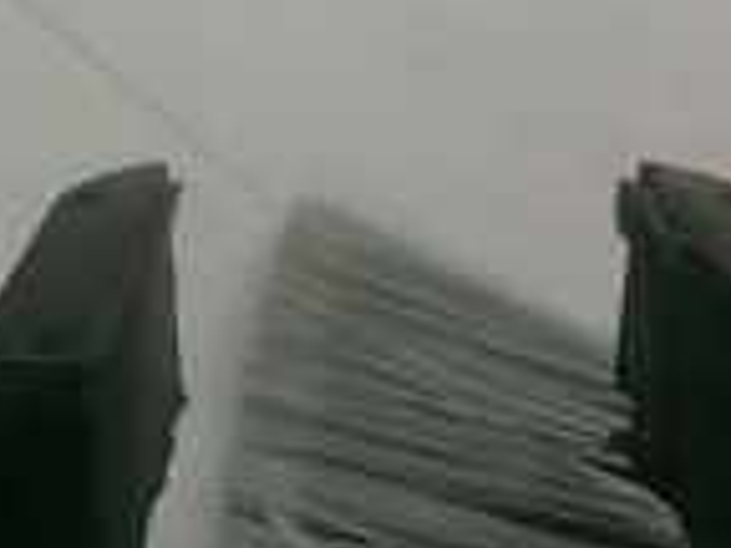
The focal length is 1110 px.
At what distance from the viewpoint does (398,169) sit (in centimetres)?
18.3

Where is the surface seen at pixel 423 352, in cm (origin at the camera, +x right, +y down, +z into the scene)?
(0.9, 1.2, 16.9)

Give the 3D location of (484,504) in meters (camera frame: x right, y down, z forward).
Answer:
(0.016, 0.032, 0.158)

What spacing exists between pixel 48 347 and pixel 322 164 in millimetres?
116

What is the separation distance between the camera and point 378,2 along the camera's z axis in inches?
7.82

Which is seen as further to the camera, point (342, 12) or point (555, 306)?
point (342, 12)

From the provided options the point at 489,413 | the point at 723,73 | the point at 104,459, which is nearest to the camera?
the point at 104,459

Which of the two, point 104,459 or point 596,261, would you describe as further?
point 596,261

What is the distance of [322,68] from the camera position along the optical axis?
0.193 m

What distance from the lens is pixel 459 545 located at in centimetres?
15.6

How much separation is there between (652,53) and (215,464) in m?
0.100

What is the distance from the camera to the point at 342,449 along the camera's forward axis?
16.3 centimetres

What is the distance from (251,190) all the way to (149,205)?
9.1 cm

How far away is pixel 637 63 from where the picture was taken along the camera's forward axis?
18.9 centimetres

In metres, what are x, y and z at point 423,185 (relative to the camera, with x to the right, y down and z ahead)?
(0.009, -0.015, 0.181)

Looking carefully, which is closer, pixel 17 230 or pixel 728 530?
pixel 728 530

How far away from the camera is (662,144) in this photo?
0.182 m

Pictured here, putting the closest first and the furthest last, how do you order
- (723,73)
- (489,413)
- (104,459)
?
(104,459) < (489,413) < (723,73)

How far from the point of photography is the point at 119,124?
0.191m

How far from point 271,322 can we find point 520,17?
0.071m

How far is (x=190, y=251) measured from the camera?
17.9cm

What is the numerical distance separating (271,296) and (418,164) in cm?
3.3
